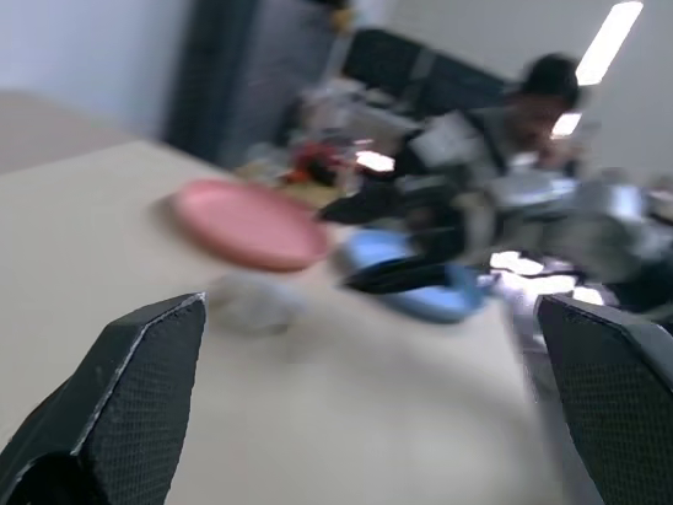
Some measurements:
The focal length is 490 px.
Q1. Guess how far pixel (154, 311) is from the lens.
[A] 0.049 m
[B] 0.030 m
[C] 0.082 m
[D] 0.018 m
A1. [C]

Q2. Guess how far pixel (267, 352) is from the lens.
[A] 0.208 m
[B] 0.395 m
A2. [B]

Q3. Guess how far pixel (577, 379) is from the lens.
[A] 0.140 m
[B] 0.086 m
[C] 0.054 m
A3. [B]

Q4. Guess how far pixel (270, 355) is from the lens.
[A] 0.222 m
[B] 0.393 m
A4. [B]

Q5. Guess how far pixel (635, 488) is from the lens.
[A] 0.036 m
[B] 0.019 m
[C] 0.069 m
[D] 0.010 m
A5. [C]

Q6. Guess how far pixel (563, 250) is from the lens.
[A] 0.834 m
[B] 0.404 m
A6. [B]

